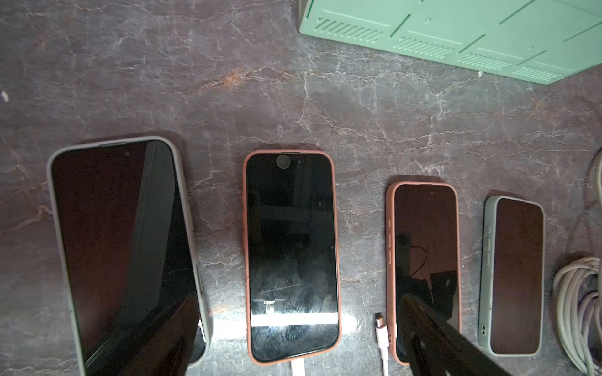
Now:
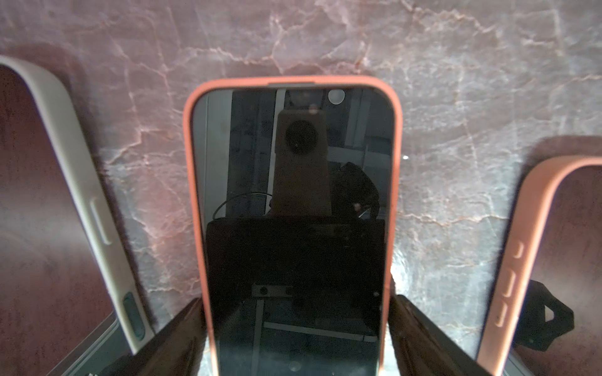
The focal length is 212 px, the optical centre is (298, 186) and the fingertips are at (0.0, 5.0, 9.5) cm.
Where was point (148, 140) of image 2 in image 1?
[216, 176]
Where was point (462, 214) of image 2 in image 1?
[365, 210]
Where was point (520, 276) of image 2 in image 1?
[391, 234]
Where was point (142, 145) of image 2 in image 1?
[212, 179]
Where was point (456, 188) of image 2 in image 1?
[360, 197]
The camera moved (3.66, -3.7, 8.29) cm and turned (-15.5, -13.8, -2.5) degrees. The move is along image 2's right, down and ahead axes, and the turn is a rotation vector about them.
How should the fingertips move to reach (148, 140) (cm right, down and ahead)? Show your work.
Match in image 1: (216, 176)
Lens distortion: small
Without the rotation = (216, 176) rotated by (15.5, 13.8, 2.5) degrees = (270, 116)
Shift in x = 270 - 148 = 122 px
Pixels from centre = 270 - 298 = -28 px
Depth = (focal length * move right - pixels from centre * move ahead) / shift = (212 * 3.66 - (-28) * 8.29) / 122 = (775.92 - (-232.12)) / 122 = 1008.04 / 122 = 8.3 cm
Right of the camera = (x - centre x) * depth / focal length = (148 - 298) * 8.3 / 212 = -5.9 cm
Down from the camera = (y - centre y) * depth / focal length = (140 - 186) * 8.3 / 212 = -1.8 cm
From the fingertips = (right, down, depth) - fingertips = (-5.9, -1.8, 8.3) - (0.0, 5.0, 9.5) = (-5.9, -6.8, -1.2) cm
If I closed now, would that point be between the fingertips? no
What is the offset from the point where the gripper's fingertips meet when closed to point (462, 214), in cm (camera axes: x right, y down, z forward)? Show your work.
Match in image 1: (365, 210)
Lens distortion: small
Without the rotation = (365, 210) rotated by (15.5, 13.8, 2.5) degrees = (428, 156)
Shift in y = 156 - 214 = -58 px
Pixels from centre = 156 - 186 = -30 px
Depth = (focal length * move down - pixels from centre * move ahead) / shift = (212 * (-3.7) - (-30) * 8.29) / (-58) = (-784.4 - (-248.7)) / (-58) = -535.7 / (-58) = 9.2 cm
Right of the camera = (x - centre x) * depth / focal length = (462 - 298) * 9.2 / 212 = 7.1 cm
Down from the camera = (y - centre y) * depth / focal length = (214 - 186) * 9.2 / 212 = 1.2 cm
From the fingertips = (right, down, depth) - fingertips = (7.1, 1.2, 9.2) - (0.0, 5.0, 9.5) = (7.1, -3.8, -0.3) cm
If I closed now, would that point be between the fingertips? no
